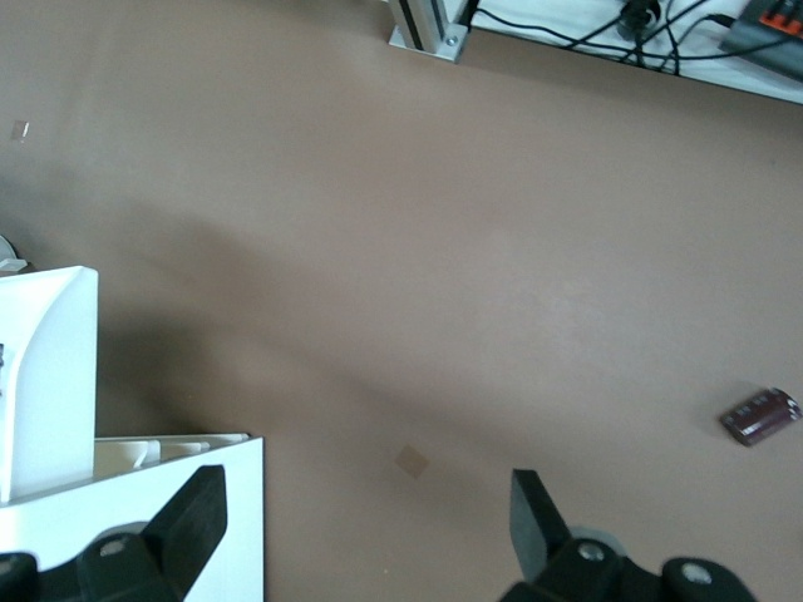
Operator: What about the dark maroon component at (760,415), within 28 inches of the jaw tips? Return JSON.
Robot: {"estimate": true}
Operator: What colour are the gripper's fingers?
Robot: The gripper's fingers are black.
Operator: How much do the fingers need to go left or right to get in line with the spot at (50,376), in inches? Return JSON. Count left as positive.
Robot: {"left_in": 8.9}
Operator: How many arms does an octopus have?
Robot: An octopus has eight arms.
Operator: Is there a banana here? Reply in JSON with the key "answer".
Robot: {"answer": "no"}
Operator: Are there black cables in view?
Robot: Yes, there are black cables near the top right.
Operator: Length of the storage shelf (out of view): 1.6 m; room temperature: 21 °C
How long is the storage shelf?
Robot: The storage shelf is 1.6 m long.
